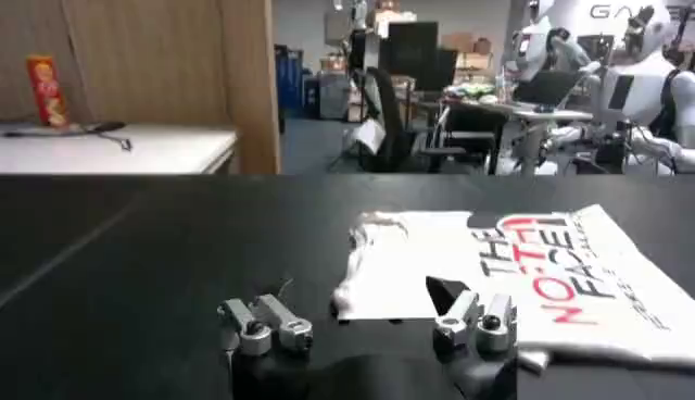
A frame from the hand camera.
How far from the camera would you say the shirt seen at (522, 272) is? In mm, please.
Approx. 357 mm
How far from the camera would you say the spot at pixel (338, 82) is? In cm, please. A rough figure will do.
Approx. 599 cm
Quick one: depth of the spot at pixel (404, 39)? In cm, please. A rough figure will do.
Approx. 236 cm
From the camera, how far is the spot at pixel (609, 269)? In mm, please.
Approx. 363 mm
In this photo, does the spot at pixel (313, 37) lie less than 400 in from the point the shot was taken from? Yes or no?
Yes
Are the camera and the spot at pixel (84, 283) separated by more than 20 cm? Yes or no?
Yes
